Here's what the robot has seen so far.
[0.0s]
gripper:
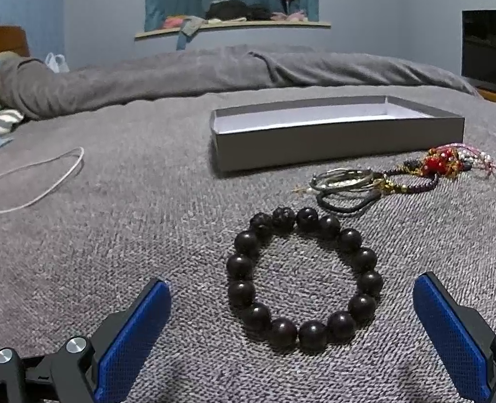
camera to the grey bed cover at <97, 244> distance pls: 0.180 m
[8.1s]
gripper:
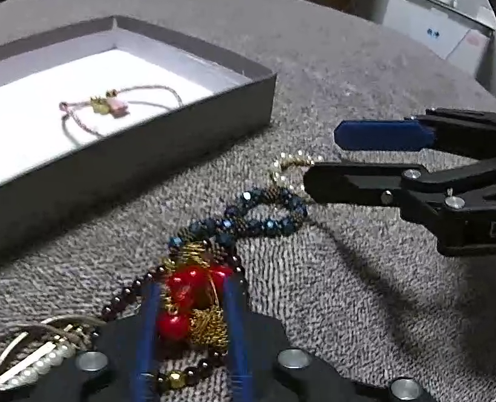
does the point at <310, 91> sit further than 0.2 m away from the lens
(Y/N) Y
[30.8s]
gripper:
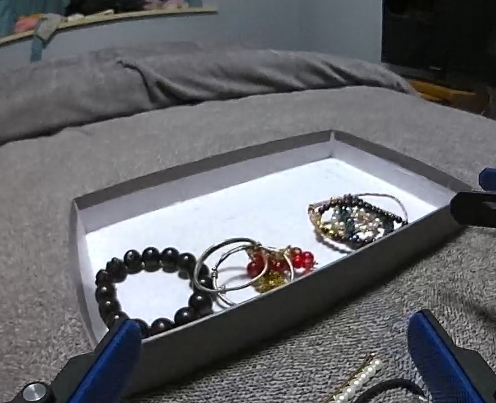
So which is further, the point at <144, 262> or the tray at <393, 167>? the tray at <393, 167>
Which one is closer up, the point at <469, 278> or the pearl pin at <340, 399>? the pearl pin at <340, 399>
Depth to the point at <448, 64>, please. 1.289 m
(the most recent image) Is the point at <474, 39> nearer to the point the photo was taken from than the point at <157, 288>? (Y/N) N
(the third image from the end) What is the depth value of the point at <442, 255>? 0.162 m
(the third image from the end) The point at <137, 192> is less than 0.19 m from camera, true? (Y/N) N
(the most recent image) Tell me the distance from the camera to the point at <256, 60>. 0.818 m
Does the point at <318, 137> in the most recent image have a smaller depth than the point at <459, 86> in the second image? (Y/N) Y
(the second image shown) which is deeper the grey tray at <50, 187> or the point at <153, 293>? the grey tray at <50, 187>
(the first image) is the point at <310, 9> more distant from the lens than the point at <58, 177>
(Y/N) Y
